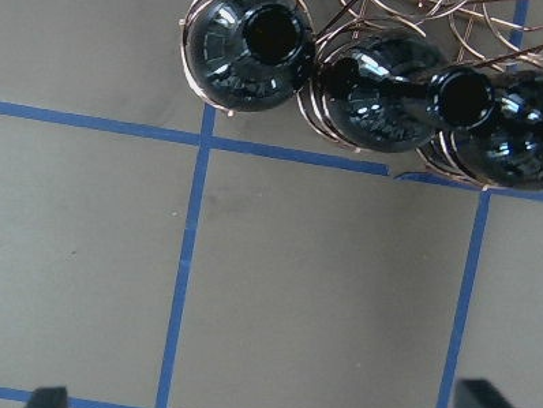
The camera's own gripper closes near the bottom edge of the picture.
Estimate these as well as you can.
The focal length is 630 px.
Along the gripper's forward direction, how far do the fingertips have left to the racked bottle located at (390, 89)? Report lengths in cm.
17.4
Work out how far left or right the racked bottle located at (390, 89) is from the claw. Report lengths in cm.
right 8.1
